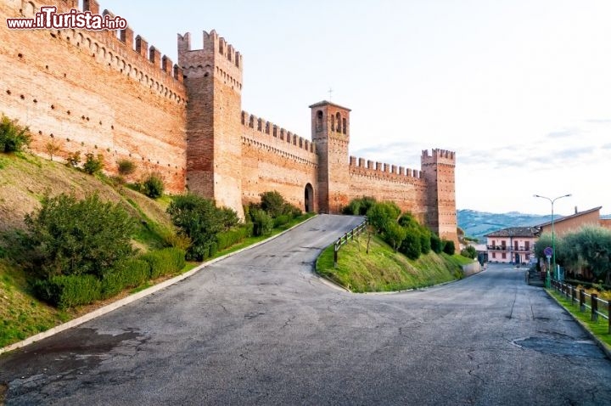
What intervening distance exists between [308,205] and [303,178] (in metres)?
3.16

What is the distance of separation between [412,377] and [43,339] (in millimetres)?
7504

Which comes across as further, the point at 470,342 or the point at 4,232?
the point at 4,232

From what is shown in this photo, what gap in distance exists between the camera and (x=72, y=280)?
1169cm

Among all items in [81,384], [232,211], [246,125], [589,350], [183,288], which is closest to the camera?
[81,384]

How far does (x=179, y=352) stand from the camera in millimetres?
9094

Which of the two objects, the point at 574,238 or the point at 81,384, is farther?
the point at 574,238

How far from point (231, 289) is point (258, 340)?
6.51m

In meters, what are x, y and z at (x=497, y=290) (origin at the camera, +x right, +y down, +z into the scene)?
(10.74, 4.91, 27.69)

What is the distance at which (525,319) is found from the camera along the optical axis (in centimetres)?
1351

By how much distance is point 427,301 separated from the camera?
17219mm

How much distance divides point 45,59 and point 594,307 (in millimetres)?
20255

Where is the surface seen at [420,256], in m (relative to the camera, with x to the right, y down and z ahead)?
(8.89, 4.10, 38.31)

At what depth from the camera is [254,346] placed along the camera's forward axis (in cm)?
944

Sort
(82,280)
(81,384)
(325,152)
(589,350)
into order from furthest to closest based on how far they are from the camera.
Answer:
(325,152), (82,280), (589,350), (81,384)

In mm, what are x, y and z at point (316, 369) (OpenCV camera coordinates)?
(184, 2661, 7945)

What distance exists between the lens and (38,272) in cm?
1240

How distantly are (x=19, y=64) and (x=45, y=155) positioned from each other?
332 centimetres

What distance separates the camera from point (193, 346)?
31.4ft

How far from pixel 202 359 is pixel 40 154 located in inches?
534

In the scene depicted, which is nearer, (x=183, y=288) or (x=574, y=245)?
(x=183, y=288)

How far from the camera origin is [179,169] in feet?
91.7

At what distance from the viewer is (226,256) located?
2291cm
